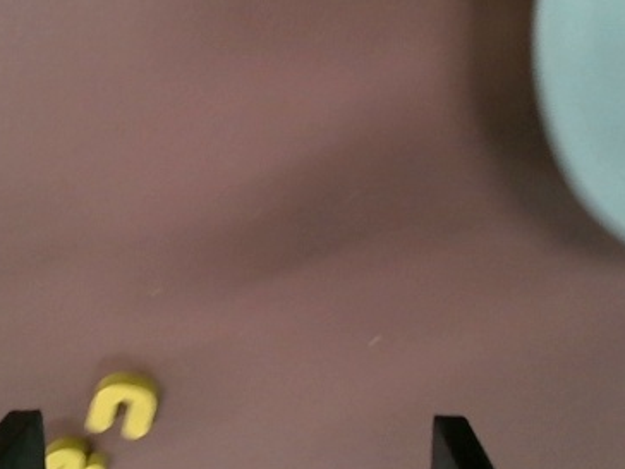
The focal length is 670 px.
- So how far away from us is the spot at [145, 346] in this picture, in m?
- 0.259 m
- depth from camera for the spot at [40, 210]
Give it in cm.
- 22.8 cm
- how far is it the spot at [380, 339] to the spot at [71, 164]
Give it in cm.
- 13.7 cm
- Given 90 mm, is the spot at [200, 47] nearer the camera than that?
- no
